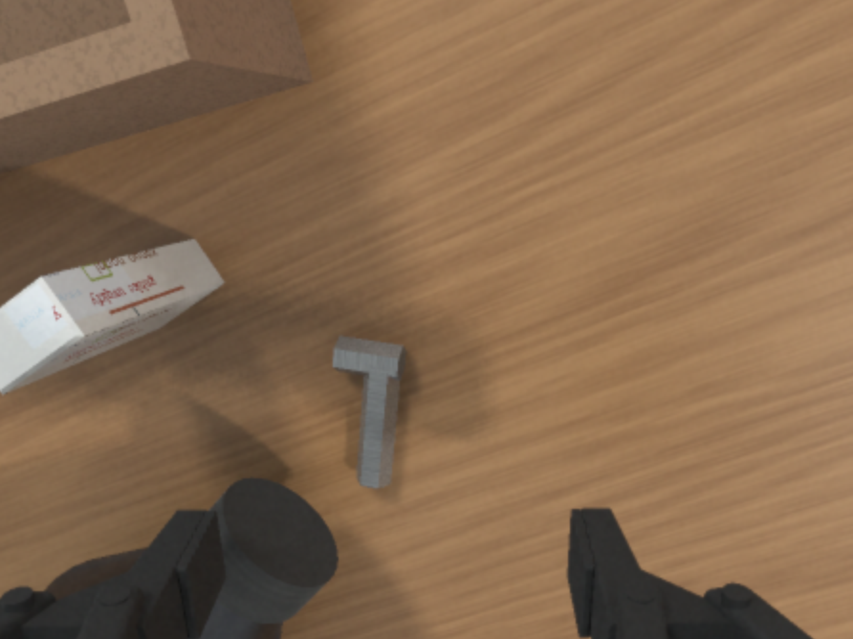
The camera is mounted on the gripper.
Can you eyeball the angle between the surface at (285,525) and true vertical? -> 0°
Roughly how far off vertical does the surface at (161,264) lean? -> 0°
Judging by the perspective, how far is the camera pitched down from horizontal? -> 72°
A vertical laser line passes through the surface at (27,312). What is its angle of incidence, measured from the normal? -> 0°
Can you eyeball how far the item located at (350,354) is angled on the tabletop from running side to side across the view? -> 84°
